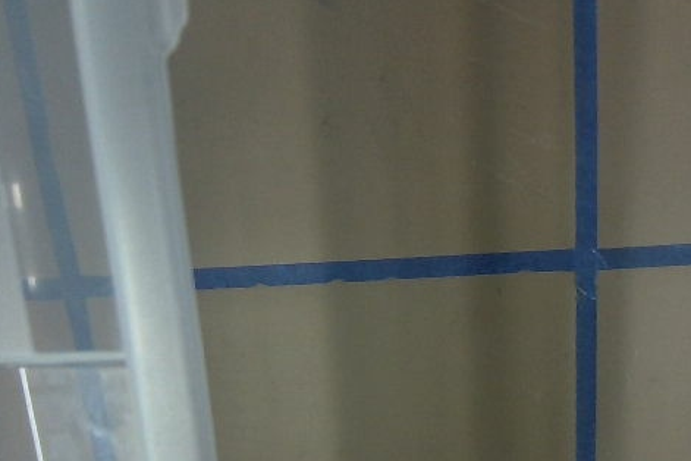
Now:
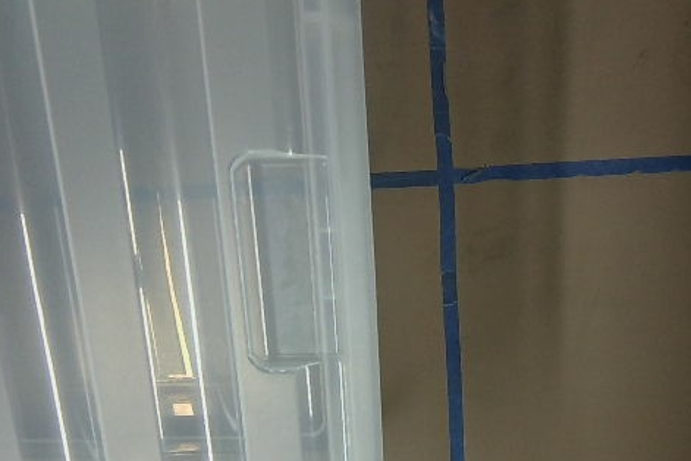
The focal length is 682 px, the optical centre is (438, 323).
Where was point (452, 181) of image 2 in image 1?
[82, 294]
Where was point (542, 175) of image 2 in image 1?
[205, 286]
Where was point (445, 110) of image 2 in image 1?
[58, 200]
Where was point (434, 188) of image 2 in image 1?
[60, 303]
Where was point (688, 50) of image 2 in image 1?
[390, 116]
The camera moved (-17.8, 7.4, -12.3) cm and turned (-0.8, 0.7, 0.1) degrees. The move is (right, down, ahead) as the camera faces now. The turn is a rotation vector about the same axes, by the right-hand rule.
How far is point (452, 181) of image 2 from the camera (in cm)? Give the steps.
Same point in image 1: (82, 294)
Lens distortion: small
With the camera's turn undone = (82, 294) rotated by (0.8, -0.7, -0.1) degrees = (71, 285)
Shift in x = 71 − 452 = -381 px
Pixels from centre = 71 − 438 = -367 px
Depth = (focal length × move right − pixels from centre × move ahead) ÷ shift = (682 × (-17.8) − (-367) × (-12.3)) ÷ (-381) = (-12139.6 − 4514.1) ÷ (-381) = -16653.7 ÷ (-381) = 43.7 cm
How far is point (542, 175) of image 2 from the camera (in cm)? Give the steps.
Same point in image 1: (205, 286)
Lens distortion: small
With the camera's turn undone = (205, 286) rotated by (0.8, -0.7, -0.1) degrees = (195, 277)
Shift in x = 195 − 542 = -347 px
Pixels from centre = 195 − 438 = -243 px
Depth = (focal length × move right − pixels from centre × move ahead) ÷ shift = (682 × (-17.8) − (-243) × (-12.3)) ÷ (-347) = (-12139.6 − 2988.9) ÷ (-347) = -15128.5 ÷ (-347) = 43.6 cm
